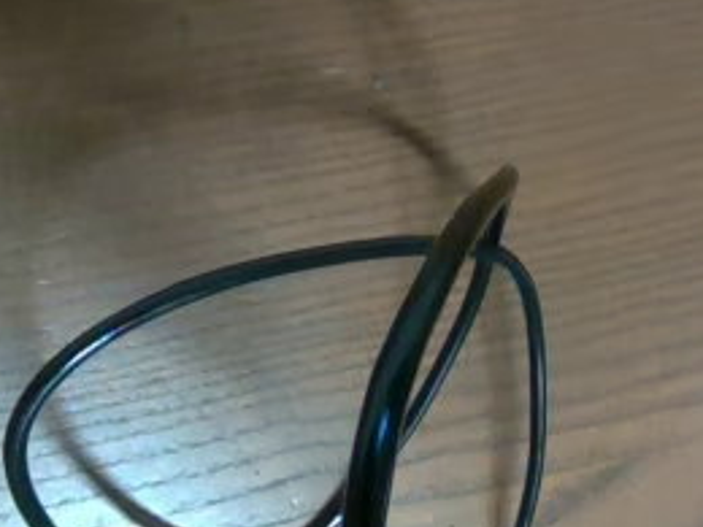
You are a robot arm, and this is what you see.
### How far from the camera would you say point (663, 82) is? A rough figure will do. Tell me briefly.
Somewhere near 26 cm.

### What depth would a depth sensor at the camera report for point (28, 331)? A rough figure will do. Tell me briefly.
21 cm or so.

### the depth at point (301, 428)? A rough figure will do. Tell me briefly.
Approximately 23 cm.

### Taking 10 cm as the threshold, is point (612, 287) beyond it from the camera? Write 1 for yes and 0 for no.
1

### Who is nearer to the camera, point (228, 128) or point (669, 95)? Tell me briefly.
Should be point (228, 128).

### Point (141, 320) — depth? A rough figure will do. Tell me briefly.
22 cm.

